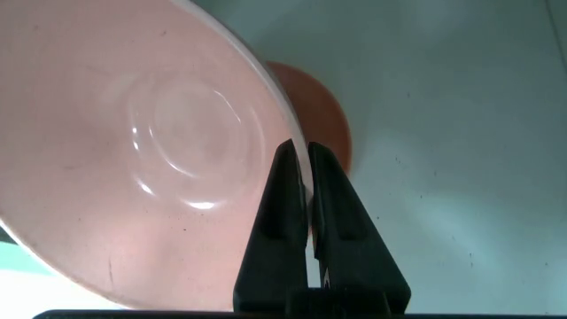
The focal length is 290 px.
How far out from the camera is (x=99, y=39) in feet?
0.421

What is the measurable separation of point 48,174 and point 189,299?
9.4 cm

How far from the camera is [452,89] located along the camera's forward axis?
0.236 m

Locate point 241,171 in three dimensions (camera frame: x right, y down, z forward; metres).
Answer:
(-0.021, 0.007, 0.157)

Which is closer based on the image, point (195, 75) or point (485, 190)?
point (195, 75)

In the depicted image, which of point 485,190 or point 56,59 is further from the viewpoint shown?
point 485,190

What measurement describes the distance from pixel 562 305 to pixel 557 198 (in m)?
0.065

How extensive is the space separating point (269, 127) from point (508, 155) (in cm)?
17.9

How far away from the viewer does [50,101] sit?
5.45 inches

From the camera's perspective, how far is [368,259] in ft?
0.254

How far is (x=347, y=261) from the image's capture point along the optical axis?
77 mm

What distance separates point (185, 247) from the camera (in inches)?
6.32

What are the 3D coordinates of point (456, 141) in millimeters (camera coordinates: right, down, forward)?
(131, -13, 214)

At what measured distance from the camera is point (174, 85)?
14.8cm

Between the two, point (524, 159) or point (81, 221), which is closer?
point (81, 221)

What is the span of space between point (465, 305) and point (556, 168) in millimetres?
115

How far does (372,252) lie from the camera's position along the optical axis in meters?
0.079

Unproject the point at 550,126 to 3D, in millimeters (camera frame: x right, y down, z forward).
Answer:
(196, -24, 208)

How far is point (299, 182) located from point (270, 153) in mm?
44

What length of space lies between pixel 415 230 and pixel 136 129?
18.1 centimetres

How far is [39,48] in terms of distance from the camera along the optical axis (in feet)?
0.406
